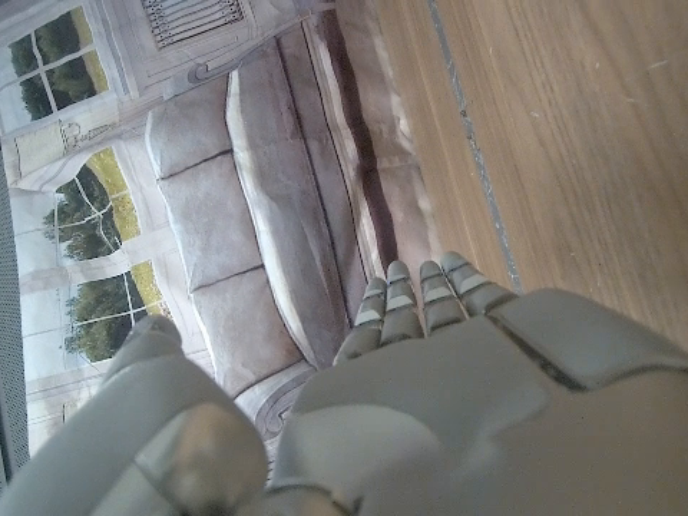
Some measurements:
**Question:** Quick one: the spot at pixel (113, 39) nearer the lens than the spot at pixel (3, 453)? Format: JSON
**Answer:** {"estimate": true}

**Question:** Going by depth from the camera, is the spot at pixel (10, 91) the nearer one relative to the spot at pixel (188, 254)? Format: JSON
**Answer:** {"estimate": false}

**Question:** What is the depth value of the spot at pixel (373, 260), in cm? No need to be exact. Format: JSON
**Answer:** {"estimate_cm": 57}

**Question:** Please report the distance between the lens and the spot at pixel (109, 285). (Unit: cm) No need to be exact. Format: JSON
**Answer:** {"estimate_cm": 67}

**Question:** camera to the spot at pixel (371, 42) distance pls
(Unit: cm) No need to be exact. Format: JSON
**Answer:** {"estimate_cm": 60}

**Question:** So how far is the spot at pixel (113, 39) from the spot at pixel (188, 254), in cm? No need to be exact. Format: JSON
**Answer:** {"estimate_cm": 47}

